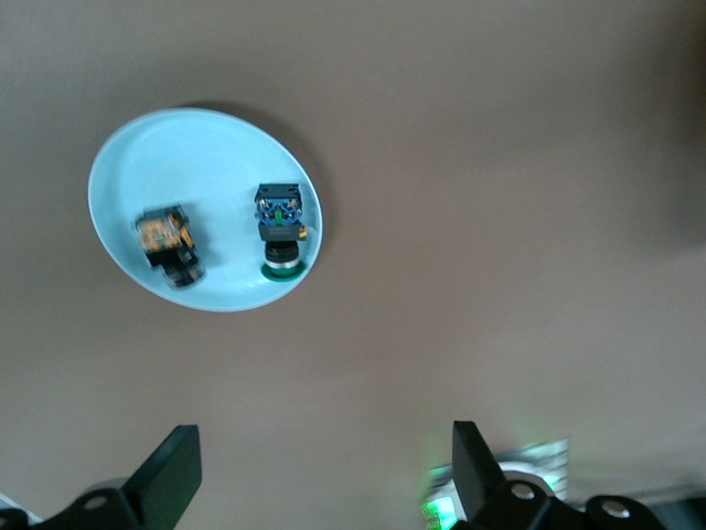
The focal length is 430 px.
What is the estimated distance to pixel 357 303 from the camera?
433 mm

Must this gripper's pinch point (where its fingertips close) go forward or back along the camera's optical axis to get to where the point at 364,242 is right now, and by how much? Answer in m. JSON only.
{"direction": "forward", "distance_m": 0.228}

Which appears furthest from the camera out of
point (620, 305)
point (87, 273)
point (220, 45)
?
point (620, 305)

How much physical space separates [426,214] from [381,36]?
147 millimetres

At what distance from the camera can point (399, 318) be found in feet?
1.471

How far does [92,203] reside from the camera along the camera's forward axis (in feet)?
1.098

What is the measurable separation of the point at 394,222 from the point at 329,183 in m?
0.069

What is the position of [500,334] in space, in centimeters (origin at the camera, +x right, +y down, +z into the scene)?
(15.8, 7.0, 47.0)

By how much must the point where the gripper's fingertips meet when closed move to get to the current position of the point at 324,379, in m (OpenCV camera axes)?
(-0.027, 0.064, 0.332)

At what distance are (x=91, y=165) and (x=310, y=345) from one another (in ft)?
0.862

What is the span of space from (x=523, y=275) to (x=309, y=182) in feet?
0.772

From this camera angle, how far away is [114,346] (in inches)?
17.58

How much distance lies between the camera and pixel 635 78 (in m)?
0.323

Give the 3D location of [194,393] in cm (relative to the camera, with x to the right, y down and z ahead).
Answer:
(-18.9, 14.4, 49.6)

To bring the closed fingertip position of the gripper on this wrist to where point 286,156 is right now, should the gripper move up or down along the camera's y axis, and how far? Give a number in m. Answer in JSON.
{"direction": "up", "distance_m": 0.151}

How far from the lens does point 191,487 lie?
0.465ft

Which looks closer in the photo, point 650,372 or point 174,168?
point 174,168

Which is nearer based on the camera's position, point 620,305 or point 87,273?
point 87,273

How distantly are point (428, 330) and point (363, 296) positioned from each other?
8.7cm

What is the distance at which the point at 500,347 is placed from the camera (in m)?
0.483

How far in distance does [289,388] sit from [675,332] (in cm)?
45.1

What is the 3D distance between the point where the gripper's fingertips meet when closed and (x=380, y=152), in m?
0.241

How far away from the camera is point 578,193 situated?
14.85 inches

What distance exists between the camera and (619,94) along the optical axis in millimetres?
329

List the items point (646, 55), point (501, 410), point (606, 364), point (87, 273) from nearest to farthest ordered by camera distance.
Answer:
point (646, 55)
point (87, 273)
point (606, 364)
point (501, 410)

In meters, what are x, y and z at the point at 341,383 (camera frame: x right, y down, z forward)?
(-0.018, 0.133, 0.502)

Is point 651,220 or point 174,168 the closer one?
point 174,168
